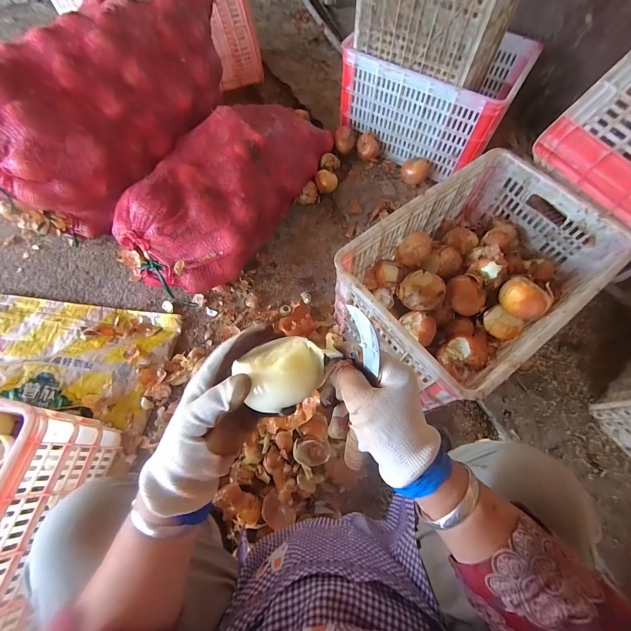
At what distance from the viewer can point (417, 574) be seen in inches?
13.72

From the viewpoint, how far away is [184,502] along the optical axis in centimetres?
25.5

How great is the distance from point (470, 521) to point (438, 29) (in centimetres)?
106.8

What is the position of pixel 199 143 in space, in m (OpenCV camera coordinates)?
(-0.327, -0.488, 0.845)

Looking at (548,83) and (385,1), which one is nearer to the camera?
(385,1)

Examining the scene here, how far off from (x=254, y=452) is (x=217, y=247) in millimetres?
503

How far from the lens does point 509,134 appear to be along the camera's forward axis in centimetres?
121.1

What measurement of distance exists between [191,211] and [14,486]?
1.975 ft

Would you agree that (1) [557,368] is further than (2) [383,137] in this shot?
No

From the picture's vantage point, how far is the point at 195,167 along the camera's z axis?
79.4 cm

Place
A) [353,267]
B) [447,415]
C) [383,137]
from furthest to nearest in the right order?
1. [383,137]
2. [447,415]
3. [353,267]

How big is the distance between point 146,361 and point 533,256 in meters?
1.05

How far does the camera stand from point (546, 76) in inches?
44.85

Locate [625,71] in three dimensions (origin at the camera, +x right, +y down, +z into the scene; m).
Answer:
(0.560, -0.440, 0.539)

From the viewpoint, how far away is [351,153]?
3.666 ft

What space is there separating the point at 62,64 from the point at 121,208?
1.099 feet

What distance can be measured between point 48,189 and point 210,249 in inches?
15.40

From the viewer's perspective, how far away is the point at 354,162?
1.12 meters

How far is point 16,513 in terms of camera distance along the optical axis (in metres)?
0.47

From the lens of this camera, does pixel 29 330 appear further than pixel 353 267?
Yes

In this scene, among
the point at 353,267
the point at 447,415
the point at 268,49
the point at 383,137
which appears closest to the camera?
the point at 353,267

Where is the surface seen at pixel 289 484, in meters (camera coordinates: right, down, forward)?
(-0.055, 0.361, 0.636)

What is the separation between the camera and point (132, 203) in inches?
27.81
